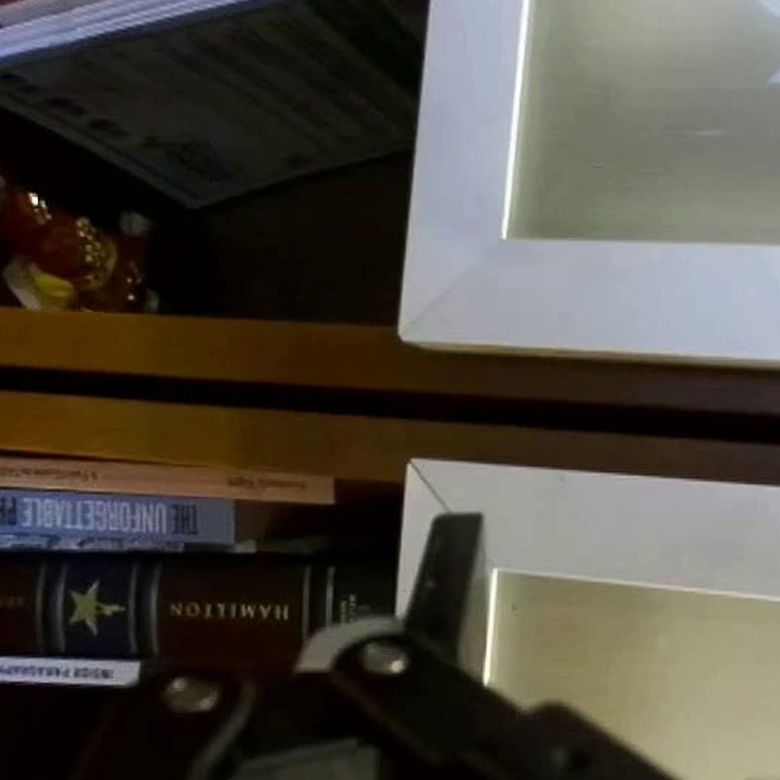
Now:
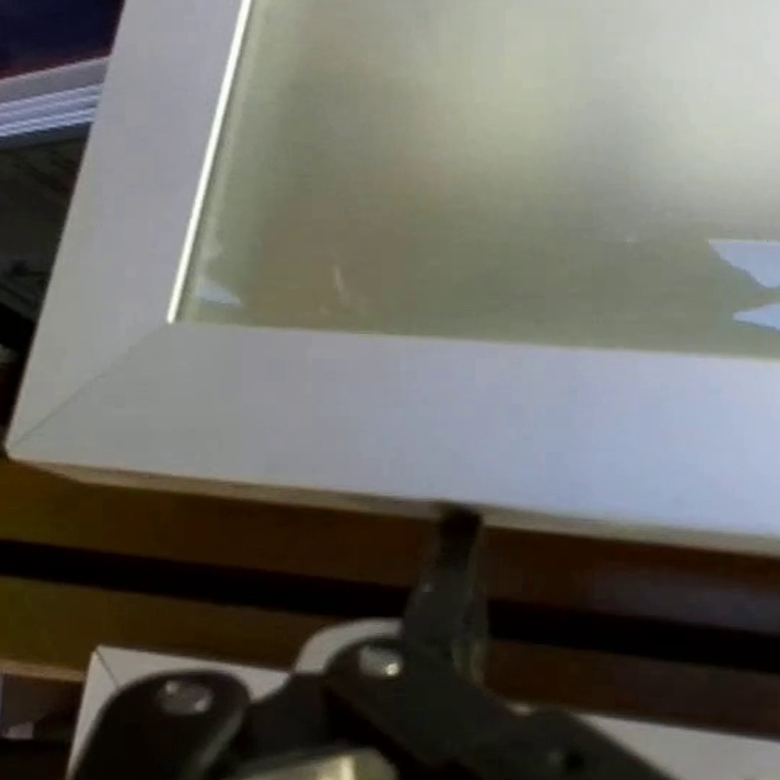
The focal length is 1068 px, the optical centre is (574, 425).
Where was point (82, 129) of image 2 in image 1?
[219, 9]
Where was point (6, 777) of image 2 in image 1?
[240, 584]
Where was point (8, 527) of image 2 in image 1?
[304, 371]
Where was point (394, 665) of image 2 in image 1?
on the gripper
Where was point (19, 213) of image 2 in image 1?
[154, 91]
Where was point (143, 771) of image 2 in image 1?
on the gripper
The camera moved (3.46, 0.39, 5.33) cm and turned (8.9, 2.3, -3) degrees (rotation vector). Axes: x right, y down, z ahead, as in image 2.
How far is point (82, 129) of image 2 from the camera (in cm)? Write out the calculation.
Match in image 1: (219, 9)
Lens distortion: small
Without the rotation = (219, 9) rotated by (-8.9, -2.3, 3) degrees = (206, 168)
Disparity in x = 206 − 82 = 124 px
Pixels from centre = 206 − 574 = -368 px
Depth = (focal length × move right − pixels from centre × move ahead) ÷ disparity = (1068 × 3.46 − (-368) × 5.33) ÷ 124 = (3695.28 − (-1961.44)) ÷ 124 = 5656.72 ÷ 124 = 45.6 cm
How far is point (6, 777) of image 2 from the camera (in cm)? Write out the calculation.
Match in image 1: (240, 584)
Lens distortion: small
Without the rotation = (240, 584) rotated by (-8.9, -2.3, 3) degrees = (167, 742)
Disparity in x = 167 − 6 = 161 px
Pixels from centre = 167 − 574 = -407 px
Depth = (focal length × move right − pixels from centre × move ahead) ÷ disparity = (1068 × 3.46 − (-407) × 5.33) ÷ 161 = (3695.28 − (-2169.31)) ÷ 161 = 5864.59 ÷ 161 = 36.4 cm
